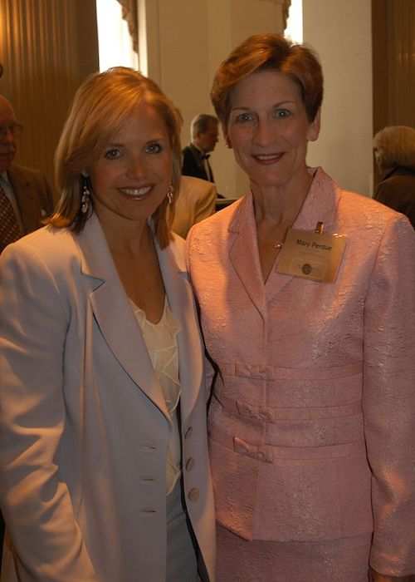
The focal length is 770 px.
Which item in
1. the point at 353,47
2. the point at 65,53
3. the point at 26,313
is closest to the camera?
the point at 26,313

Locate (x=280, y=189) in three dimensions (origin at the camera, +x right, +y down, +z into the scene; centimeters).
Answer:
(18, -25, 188)

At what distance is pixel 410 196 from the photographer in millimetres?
5199

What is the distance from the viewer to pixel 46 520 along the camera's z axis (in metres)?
1.55

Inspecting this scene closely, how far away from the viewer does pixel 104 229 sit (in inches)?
71.3

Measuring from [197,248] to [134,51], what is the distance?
26.0 feet

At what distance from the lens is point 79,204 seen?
5.81 ft

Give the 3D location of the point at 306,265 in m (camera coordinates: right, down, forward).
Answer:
(0.23, -0.06, 1.76)

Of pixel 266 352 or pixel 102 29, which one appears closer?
pixel 266 352

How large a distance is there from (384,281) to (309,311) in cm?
18

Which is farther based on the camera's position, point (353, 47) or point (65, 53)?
point (353, 47)

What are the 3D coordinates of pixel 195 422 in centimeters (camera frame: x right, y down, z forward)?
(-3, 30, 177)

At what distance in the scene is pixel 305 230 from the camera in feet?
5.97

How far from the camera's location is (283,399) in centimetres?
172

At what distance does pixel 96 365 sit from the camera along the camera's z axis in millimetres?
1641

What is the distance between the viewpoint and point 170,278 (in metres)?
1.87

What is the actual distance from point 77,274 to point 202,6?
8630 mm

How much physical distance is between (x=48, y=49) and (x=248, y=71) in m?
4.43

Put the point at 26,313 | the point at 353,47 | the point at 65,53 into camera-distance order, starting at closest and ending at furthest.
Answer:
the point at 26,313 → the point at 65,53 → the point at 353,47

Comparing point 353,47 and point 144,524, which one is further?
point 353,47

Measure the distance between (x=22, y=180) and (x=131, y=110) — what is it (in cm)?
223

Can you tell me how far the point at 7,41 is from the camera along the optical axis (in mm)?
5492

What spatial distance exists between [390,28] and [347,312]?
798 centimetres
